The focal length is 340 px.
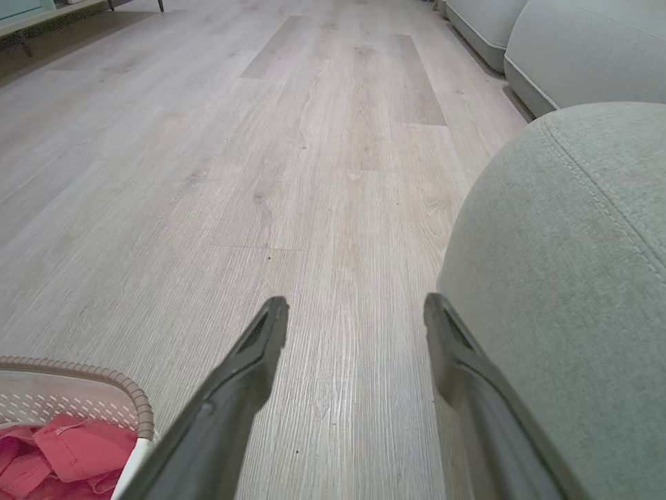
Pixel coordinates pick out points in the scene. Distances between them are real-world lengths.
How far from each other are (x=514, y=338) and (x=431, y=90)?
132.6 centimetres

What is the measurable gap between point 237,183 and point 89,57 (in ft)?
4.206

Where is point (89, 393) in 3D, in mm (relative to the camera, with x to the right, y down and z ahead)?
(-224, 133, 327)

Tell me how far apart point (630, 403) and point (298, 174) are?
2.583 ft

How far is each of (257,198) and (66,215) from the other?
1.264ft

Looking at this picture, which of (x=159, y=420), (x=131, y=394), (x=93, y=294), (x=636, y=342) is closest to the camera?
(x=636, y=342)

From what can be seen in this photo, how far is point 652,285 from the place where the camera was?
15.2cm

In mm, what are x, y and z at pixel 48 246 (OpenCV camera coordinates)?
(-529, -6, 663)

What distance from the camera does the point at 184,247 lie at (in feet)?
2.178

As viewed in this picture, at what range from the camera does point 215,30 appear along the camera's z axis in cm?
194.8

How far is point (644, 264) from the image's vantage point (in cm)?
16.0

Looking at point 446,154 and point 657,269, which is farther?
point 446,154

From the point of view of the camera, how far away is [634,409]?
0.141 m

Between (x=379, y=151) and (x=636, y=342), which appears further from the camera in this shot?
(x=379, y=151)

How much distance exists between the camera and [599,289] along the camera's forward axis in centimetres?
17.4

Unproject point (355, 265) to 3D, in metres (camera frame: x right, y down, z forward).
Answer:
(0.042, 0.030, 0.634)

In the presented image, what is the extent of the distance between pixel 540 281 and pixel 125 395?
0.348m

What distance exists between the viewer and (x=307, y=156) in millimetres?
929

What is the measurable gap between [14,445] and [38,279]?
1.242 feet

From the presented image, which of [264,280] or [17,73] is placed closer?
[264,280]

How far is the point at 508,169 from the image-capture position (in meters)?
0.290

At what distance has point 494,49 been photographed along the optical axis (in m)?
1.424

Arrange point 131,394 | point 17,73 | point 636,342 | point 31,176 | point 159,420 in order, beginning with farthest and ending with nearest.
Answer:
1. point 17,73
2. point 31,176
3. point 159,420
4. point 131,394
5. point 636,342
